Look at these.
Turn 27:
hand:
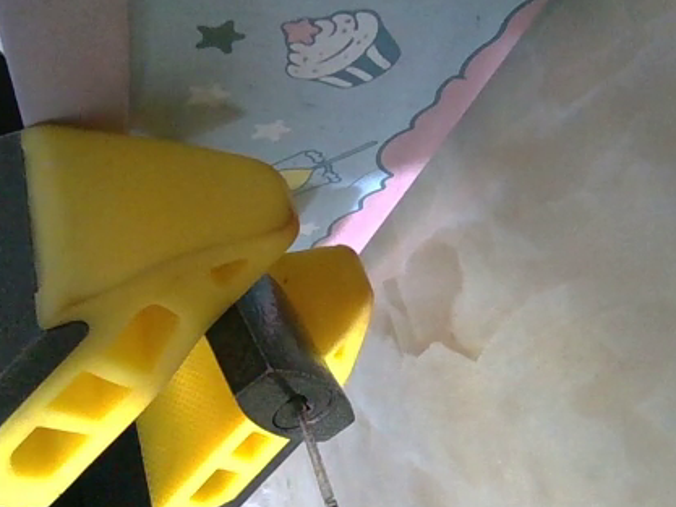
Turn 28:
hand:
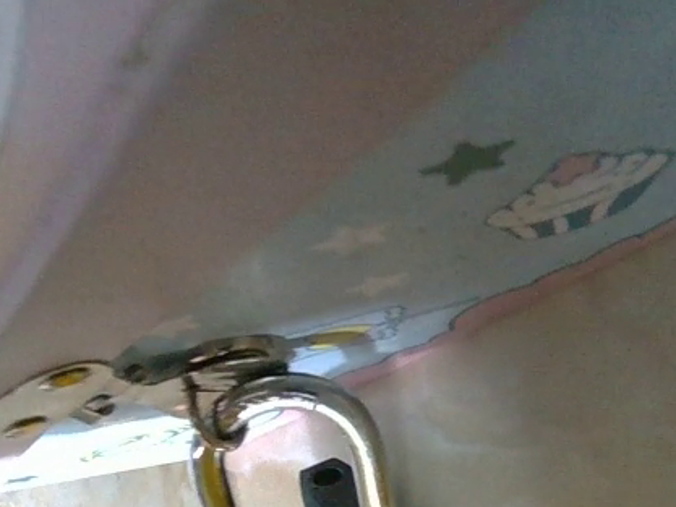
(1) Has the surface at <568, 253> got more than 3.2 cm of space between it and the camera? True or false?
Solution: true
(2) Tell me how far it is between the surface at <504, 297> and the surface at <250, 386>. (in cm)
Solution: 3.8 cm
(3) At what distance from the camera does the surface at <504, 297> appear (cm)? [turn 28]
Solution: 9.1 cm
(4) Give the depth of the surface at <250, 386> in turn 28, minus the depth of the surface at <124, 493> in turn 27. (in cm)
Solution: -4.1 cm
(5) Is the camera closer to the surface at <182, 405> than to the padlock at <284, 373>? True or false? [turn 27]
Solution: false
